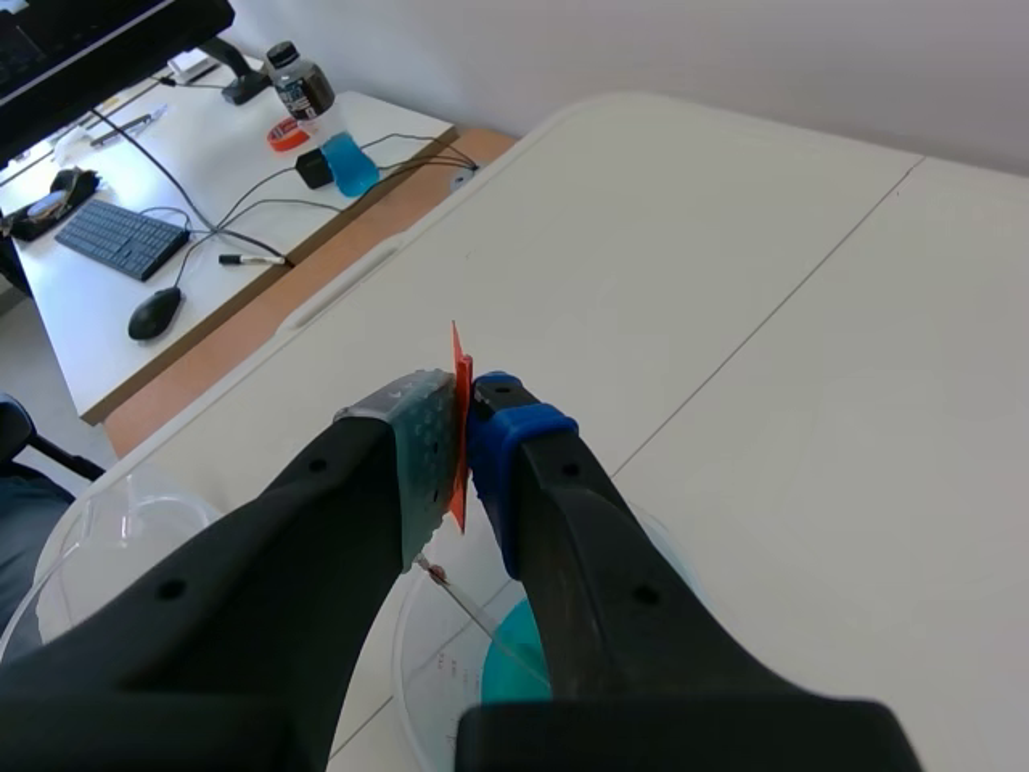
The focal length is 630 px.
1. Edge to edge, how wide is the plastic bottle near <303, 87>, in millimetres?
66
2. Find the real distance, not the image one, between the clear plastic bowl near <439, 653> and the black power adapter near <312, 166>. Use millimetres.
895
